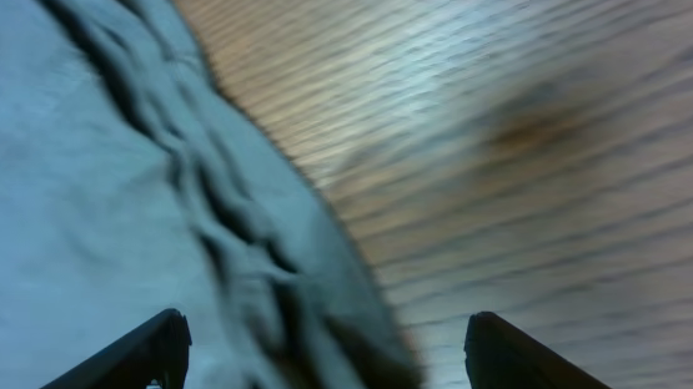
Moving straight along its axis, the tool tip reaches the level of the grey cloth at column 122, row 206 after 0.11 meters.
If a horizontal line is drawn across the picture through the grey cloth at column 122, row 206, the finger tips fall below it.
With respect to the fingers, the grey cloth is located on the left.
